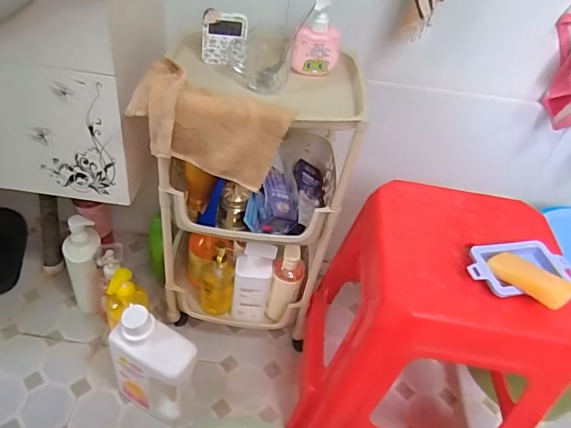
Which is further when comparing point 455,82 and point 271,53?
point 455,82

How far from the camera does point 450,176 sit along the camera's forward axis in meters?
1.061

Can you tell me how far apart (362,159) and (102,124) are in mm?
606

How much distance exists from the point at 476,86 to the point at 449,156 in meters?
0.164

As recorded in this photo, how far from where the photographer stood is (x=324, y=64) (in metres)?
0.754

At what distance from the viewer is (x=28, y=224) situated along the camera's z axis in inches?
45.81

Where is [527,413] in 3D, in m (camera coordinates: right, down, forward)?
(0.356, 0.294, 0.693)

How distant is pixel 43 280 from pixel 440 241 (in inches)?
36.15

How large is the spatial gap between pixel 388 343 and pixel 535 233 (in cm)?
29.0

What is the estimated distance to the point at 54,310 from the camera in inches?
39.44

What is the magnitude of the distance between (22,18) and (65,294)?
67.2 centimetres

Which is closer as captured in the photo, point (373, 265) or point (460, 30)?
point (373, 265)

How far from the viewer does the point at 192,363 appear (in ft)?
2.516

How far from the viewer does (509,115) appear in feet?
3.092

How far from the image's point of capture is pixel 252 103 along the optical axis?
23.68 inches

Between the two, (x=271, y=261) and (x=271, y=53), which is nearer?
(x=271, y=53)

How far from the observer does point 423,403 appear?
0.996 m

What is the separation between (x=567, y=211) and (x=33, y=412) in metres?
1.145

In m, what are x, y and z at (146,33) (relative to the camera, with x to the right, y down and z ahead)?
(-0.232, -0.302, 0.744)

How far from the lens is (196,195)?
0.832 metres

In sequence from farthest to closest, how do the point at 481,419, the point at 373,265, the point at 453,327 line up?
1. the point at 481,419
2. the point at 373,265
3. the point at 453,327

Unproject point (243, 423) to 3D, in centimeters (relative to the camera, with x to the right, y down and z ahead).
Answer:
(-5.9, 29.4, 63.0)

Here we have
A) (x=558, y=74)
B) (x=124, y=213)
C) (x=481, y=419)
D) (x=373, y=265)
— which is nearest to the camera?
(x=373, y=265)
